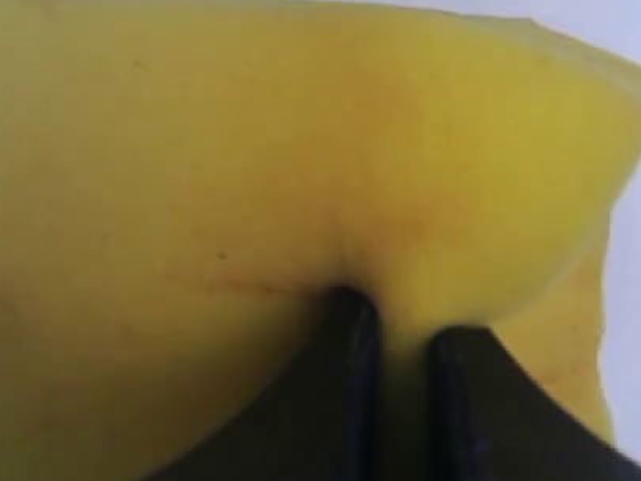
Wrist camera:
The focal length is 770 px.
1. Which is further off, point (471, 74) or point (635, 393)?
Point (635, 393)
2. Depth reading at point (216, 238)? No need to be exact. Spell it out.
One hundred thirty-eight millimetres
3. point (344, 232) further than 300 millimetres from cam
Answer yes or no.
No
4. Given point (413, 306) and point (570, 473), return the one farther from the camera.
Point (413, 306)
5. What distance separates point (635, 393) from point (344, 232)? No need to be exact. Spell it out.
Eighty-five millimetres
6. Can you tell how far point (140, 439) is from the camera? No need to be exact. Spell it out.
One hundred forty-two millimetres
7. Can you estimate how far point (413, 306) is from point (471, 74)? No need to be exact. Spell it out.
Forty-five millimetres
